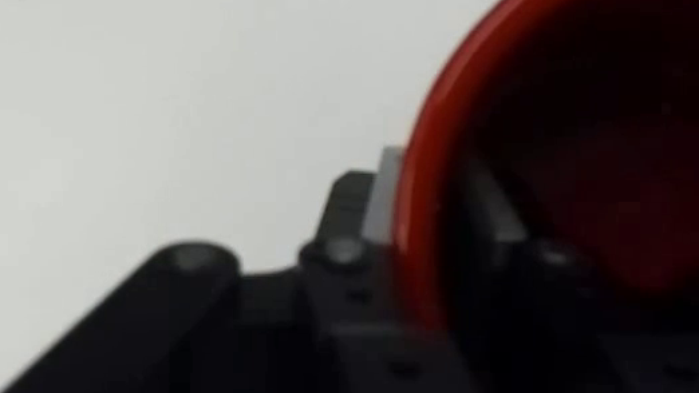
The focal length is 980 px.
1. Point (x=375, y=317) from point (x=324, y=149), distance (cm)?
12.8
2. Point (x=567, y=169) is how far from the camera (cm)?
20.7
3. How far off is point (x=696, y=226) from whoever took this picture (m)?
0.206
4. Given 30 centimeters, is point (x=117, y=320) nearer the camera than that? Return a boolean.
true
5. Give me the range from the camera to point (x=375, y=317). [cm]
11.7
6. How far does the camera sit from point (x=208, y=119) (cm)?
24.7
